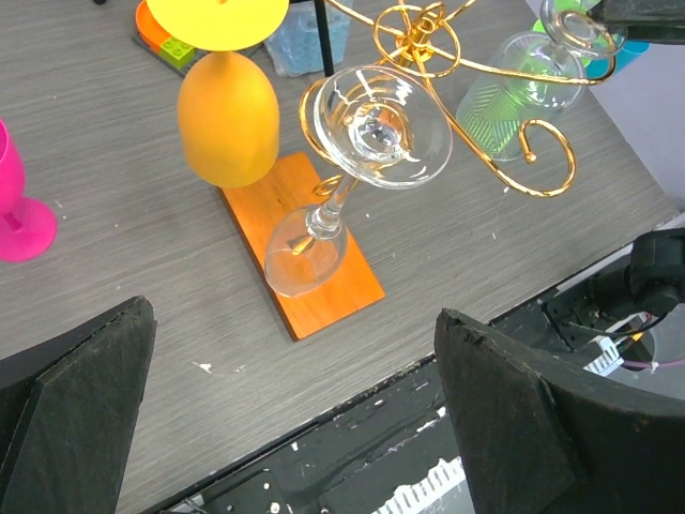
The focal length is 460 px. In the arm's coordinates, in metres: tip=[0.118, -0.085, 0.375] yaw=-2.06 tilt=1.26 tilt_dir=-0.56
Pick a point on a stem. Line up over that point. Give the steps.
Stem: at (323, 220)
Spot straight below the gripper: (222, 402)
Gap right in the image: about 0.044 m
Gap up in the image: about 0.097 m
Image right, in the arm's axes = (cos(yaw), sin(yaw)) = (cos(-2.06), sin(-2.06)) = (-0.470, -0.883)
Image up, in the arm's axes = (-sin(yaw), cos(yaw)) = (0.883, -0.470)
Move = gap right * image right + gap up * image up = 0.044 * (-0.470, -0.883) + 0.097 * (0.883, -0.470) = (0.065, -0.084) m
Goal = tip + move = (0.118, -0.085) + (0.065, -0.084) = (0.183, -0.169) m
Length of the move = sqrt(0.065^2 + (-0.084)^2) = 0.106 m
Lined up to begin with (within 0.02 m)? 0.106 >= 0.02, so no
